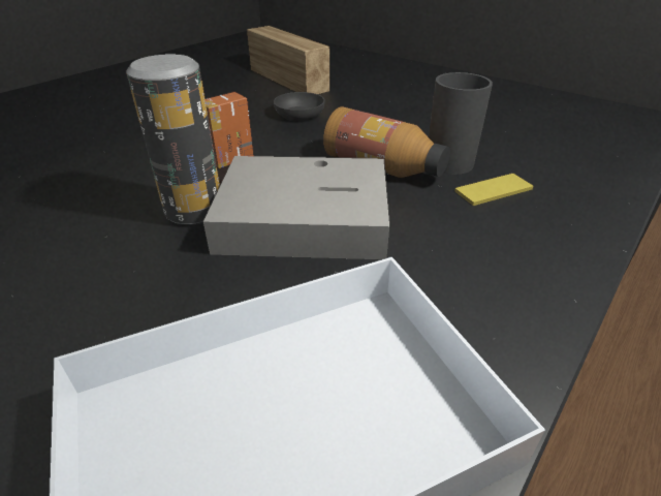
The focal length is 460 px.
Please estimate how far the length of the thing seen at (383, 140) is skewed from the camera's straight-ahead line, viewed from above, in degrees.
Approx. 55°
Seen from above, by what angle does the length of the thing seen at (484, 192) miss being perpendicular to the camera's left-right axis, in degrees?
Approx. 66°
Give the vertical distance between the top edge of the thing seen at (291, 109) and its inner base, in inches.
Approx. 0.7 inches
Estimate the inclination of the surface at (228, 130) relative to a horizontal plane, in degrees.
Approx. 90°
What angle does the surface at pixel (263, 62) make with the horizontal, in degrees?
Approx. 90°
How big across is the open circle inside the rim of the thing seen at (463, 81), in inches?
Approx. 1.9 inches
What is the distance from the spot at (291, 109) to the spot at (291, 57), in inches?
Approx. 3.7 inches
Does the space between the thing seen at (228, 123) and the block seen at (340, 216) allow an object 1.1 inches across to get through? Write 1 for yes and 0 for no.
1
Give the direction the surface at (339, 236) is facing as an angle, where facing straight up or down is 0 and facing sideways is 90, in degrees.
Approx. 90°
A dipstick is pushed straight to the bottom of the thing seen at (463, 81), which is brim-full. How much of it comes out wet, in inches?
Approx. 3.2 inches
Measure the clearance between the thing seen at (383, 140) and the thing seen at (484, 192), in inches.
Approx. 0.7 inches
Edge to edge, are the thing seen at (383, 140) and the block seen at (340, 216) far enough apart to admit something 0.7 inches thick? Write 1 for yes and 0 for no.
0
